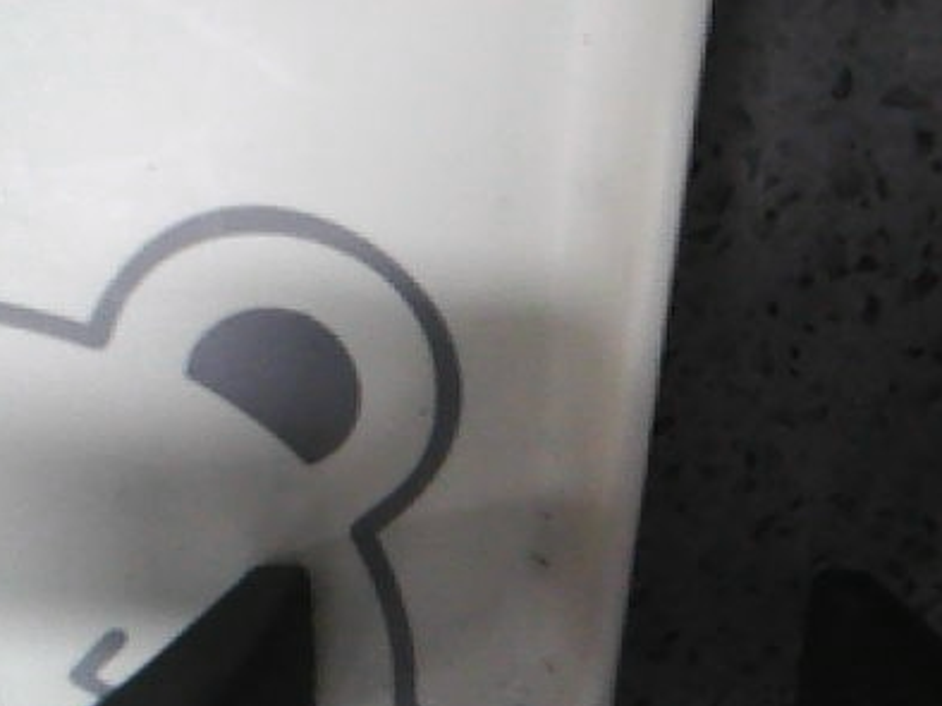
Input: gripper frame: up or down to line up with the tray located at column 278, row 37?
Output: up
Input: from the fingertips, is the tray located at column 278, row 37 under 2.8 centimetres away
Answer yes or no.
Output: no
